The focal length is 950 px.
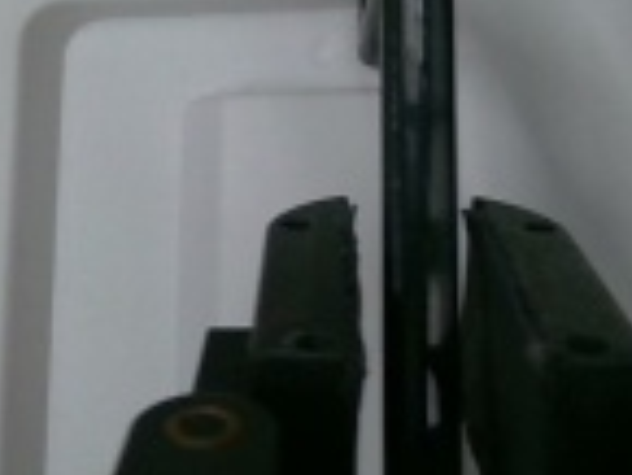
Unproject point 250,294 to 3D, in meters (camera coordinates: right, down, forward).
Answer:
(-0.009, 0.008, 0.127)

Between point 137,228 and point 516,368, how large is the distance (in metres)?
0.078

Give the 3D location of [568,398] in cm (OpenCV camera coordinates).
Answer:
(1.9, 1.2, 7.1)

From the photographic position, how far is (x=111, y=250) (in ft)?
0.466

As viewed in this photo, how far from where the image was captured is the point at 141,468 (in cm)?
6.6

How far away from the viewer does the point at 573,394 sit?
0.234ft

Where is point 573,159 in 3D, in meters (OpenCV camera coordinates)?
(0.037, -0.011, 0.136)

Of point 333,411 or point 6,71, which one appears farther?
point 6,71

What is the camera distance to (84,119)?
145 mm

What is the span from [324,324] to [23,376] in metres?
0.077

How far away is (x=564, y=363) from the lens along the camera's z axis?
0.071 meters

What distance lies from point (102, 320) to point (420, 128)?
70mm

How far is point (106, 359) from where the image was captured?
0.463 feet

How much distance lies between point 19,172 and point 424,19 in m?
0.078

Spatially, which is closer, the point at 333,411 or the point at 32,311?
the point at 333,411

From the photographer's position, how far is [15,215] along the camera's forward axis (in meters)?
0.143

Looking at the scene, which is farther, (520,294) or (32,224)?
(32,224)

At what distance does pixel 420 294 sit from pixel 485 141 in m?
0.051

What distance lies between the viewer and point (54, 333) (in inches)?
5.62

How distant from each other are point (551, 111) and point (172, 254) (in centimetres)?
6.0

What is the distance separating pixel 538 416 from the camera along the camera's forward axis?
73 mm
